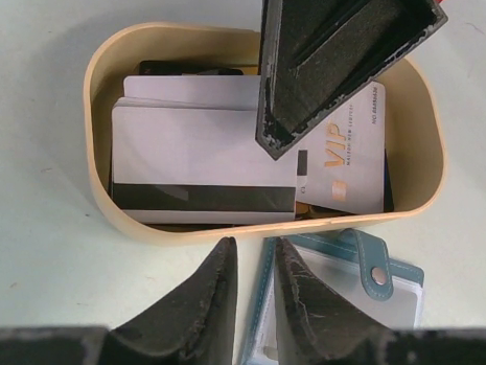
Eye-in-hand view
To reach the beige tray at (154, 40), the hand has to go left.
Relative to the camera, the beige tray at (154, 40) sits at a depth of 215mm.
